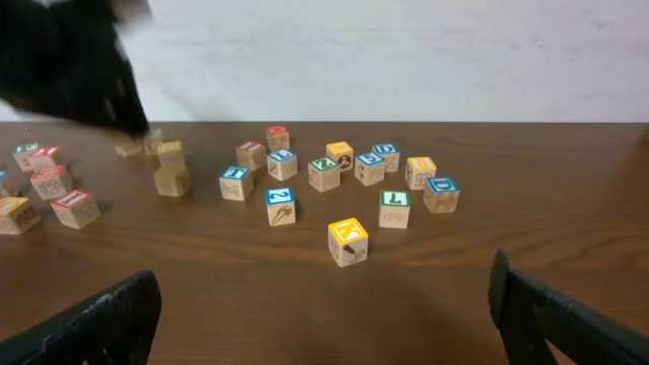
Query: Along the viewing direction, how far away is pixel (50, 138), in cm? Tell me briefly.
Result: Around 56.9 cm.
Query: What distance separates pixel (567, 211) from the camera, in cm? Tell me briefly.
Result: Pixel (567, 211) sits about 37.9 cm away.
Query: Ranking pixel (554, 276) and pixel (211, 211) by distance from the camera, which comes out farther? Tell me briefly.
Result: I'd go with pixel (211, 211).
Query: Is pixel (616, 264) set back farther from the camera than pixel (320, 146)?
Result: no
Query: I'd like the distance from the camera to pixel (93, 248). Report lengths in cm. Tell me briefly.
Result: It's about 33.8 cm away.
Query: Taking depth into account, what's the distance between pixel (211, 211) and pixel (320, 146), in cm? Tell me briefly.
Result: Somewhere around 20.9 cm.
Query: Taking depth into account, what's the distance between pixel (567, 211) and pixel (554, 276), in cm? Tell me briefly.
Result: It's about 11.9 cm.
